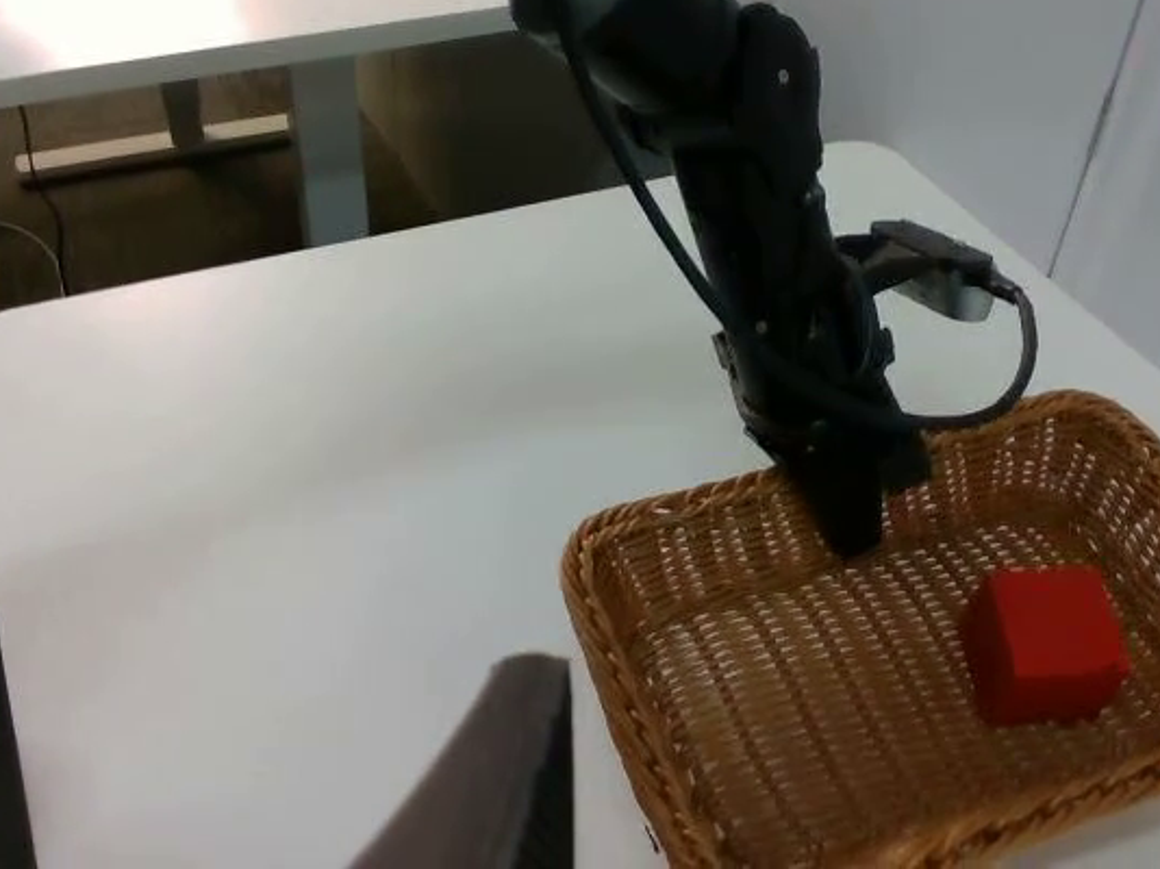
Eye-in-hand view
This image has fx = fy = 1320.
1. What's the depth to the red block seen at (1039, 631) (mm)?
Approx. 591 millimetres
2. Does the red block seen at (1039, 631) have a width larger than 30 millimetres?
Yes
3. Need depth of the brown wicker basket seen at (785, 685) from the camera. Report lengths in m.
Approx. 0.622 metres
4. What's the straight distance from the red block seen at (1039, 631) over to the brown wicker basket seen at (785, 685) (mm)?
Approx. 118 millimetres
